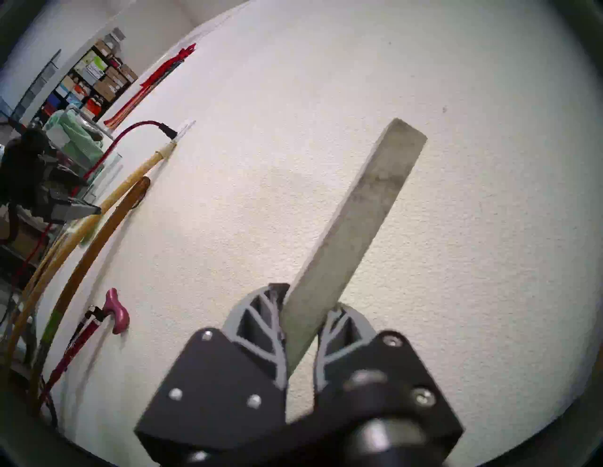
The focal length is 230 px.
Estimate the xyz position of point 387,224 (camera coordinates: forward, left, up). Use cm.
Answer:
(27.6, -10.9, 0.5)

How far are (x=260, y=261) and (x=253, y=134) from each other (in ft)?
1.037

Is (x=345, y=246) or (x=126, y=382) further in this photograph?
(x=126, y=382)

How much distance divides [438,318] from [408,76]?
16.51 inches

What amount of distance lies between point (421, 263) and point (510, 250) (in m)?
0.093

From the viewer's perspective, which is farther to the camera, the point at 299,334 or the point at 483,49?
the point at 483,49

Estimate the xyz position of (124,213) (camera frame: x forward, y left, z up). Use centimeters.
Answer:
(55.8, 46.1, 4.2)

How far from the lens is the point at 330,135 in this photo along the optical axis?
1.298 feet

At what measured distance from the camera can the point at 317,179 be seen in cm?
35.8

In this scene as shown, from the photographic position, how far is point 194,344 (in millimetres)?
72

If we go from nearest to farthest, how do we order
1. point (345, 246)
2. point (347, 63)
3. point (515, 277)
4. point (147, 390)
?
1. point (345, 246)
2. point (515, 277)
3. point (147, 390)
4. point (347, 63)

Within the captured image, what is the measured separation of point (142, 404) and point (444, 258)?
469 mm

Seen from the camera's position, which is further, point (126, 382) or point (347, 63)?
point (347, 63)

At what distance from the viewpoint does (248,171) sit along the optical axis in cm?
44.5

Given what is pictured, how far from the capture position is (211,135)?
593 millimetres

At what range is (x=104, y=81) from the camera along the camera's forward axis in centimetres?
221.9

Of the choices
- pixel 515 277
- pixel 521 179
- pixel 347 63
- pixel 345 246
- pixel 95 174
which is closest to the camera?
pixel 345 246

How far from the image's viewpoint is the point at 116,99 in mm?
2410

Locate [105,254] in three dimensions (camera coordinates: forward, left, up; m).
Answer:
(0.551, 0.521, -0.069)

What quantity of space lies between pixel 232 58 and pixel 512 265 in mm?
1147

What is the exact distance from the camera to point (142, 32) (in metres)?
2.341

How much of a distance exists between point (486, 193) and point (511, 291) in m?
0.115

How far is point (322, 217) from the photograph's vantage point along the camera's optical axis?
321 mm
